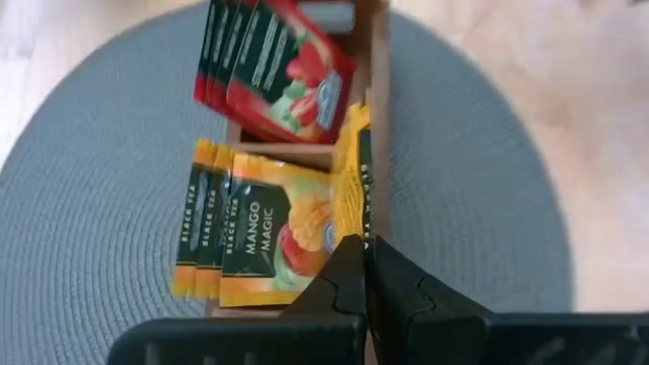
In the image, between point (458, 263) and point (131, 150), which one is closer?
point (458, 263)

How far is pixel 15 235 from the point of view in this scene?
0.225 metres

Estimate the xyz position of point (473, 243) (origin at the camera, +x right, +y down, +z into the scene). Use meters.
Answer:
(0.081, 0.033, 0.182)

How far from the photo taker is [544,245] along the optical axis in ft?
0.581

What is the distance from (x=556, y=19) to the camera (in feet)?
0.669

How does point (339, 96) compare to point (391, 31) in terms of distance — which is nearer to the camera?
point (339, 96)

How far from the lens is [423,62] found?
0.687 ft

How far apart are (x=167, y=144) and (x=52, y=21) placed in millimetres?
160

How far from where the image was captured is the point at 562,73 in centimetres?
19.6

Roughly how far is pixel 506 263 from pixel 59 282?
276 mm

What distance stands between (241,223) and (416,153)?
11.3 centimetres

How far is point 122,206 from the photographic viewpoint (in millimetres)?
218

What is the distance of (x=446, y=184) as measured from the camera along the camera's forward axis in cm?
19.1

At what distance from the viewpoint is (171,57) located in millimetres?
239

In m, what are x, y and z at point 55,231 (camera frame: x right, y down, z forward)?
(-0.185, 0.031, 0.221)

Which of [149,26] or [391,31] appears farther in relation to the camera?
[149,26]

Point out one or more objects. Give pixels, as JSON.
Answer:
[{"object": "orange sachet", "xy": [357, 183]}]

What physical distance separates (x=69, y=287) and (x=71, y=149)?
0.096 m
